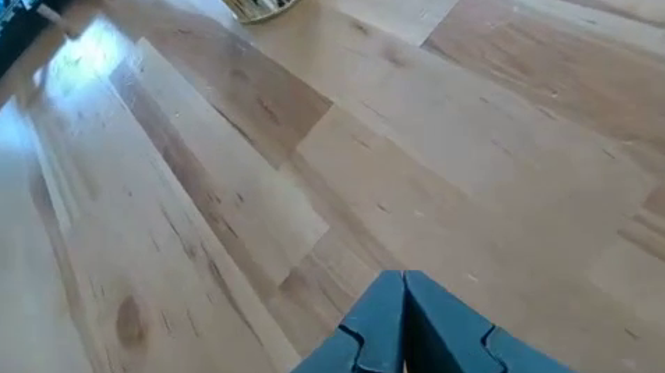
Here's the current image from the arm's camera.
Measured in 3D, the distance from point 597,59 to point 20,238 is 38 cm.
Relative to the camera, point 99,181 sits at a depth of 31 cm.
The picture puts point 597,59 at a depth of 16 cm.
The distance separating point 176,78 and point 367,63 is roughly 16 cm.
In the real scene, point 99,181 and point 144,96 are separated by 7 cm, point to point.
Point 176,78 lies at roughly 32 cm from the camera.
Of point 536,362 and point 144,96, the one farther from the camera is point 144,96.
